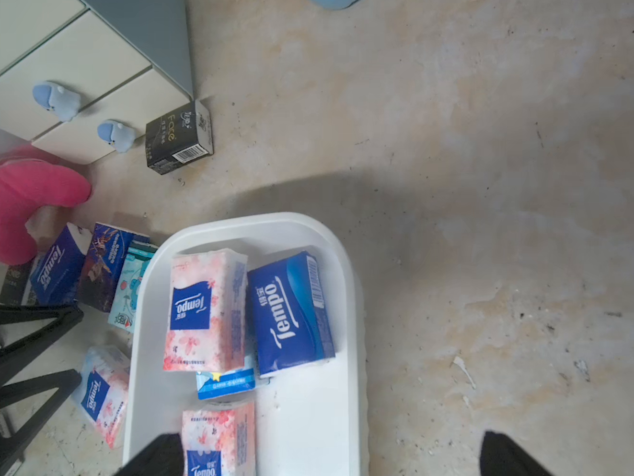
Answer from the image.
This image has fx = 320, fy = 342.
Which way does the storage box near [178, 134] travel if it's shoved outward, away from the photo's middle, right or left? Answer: left
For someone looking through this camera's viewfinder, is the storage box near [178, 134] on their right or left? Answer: left
